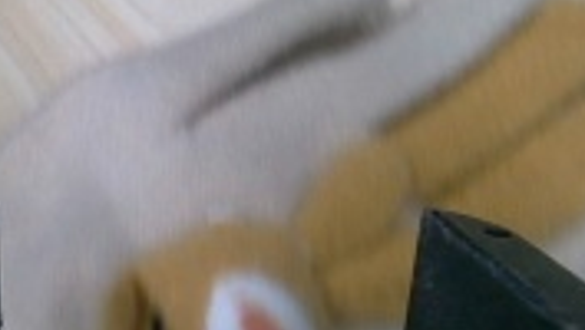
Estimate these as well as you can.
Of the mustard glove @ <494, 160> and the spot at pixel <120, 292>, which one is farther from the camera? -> the mustard glove @ <494, 160>
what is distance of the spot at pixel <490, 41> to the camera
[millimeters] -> 168 millimeters
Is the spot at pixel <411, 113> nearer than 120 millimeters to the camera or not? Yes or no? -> no
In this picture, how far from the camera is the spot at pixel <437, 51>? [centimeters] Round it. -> 16 centimeters
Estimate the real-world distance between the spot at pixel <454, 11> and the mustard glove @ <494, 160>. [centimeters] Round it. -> 3 centimeters
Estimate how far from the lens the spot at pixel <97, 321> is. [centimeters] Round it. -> 12 centimeters
